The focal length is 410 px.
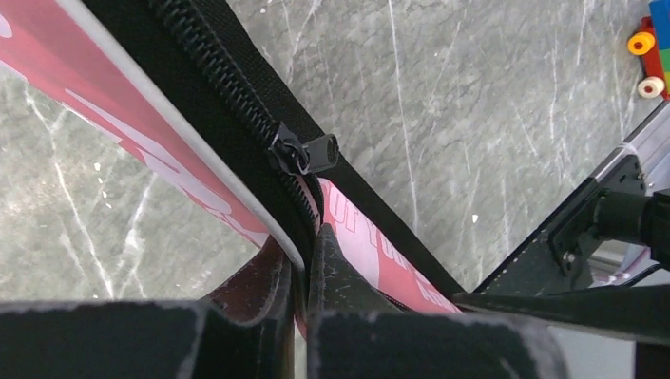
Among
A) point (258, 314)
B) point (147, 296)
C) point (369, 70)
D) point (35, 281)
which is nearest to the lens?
point (258, 314)

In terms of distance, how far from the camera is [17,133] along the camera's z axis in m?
0.263

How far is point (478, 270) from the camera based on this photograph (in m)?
0.469

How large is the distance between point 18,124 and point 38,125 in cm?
1.1

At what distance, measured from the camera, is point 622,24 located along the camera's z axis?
0.541 metres

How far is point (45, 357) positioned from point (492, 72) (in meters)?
0.479

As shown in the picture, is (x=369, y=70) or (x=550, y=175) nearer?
(x=369, y=70)

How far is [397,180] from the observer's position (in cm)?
40.5

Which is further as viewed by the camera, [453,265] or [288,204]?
[453,265]

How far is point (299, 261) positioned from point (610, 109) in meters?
0.598

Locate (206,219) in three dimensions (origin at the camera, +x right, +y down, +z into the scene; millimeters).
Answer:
(-102, 24, 325)

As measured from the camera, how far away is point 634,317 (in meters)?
0.137

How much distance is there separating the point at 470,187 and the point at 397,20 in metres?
0.192

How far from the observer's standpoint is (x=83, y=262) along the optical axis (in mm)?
289

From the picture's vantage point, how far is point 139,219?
0.992ft

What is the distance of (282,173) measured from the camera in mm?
118

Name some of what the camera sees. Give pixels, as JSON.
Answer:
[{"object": "pink bag", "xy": [39, 53]}]

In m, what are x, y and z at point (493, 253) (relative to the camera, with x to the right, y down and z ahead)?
(0.183, 0.073, 0.477)
